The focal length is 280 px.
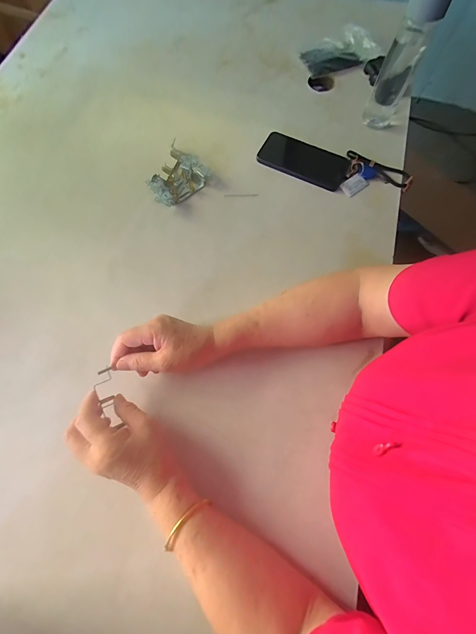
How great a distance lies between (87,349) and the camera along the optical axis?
44.2cm

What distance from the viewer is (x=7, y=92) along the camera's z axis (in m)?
0.611

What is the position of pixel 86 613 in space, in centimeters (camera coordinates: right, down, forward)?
(-17.9, 35.2, 33.7)

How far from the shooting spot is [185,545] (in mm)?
303

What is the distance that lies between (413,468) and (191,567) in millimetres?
246

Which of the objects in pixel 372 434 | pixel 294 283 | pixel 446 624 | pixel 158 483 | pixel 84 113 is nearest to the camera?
pixel 446 624

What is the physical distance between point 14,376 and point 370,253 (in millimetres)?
604

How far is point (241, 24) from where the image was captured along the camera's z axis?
678mm

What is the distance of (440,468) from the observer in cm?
20.7

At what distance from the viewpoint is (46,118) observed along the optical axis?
0.587 meters

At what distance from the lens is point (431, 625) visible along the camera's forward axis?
176mm

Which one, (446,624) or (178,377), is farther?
(178,377)

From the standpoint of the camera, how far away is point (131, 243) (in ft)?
1.659

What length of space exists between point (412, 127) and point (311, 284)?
6.210 feet

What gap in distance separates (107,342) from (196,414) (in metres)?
0.180

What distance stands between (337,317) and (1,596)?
0.537 meters

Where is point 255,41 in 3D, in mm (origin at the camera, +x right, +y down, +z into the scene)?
(42, -667, 689)

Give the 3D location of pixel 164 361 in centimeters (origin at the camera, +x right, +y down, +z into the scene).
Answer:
(-9.3, 5.6, 35.9)

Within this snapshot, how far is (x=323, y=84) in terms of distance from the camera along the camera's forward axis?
25.38 inches

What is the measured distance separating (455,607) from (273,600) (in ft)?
0.640

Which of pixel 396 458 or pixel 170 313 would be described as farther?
pixel 170 313

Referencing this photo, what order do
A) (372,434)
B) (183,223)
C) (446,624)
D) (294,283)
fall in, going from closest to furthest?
(446,624) < (372,434) < (294,283) < (183,223)
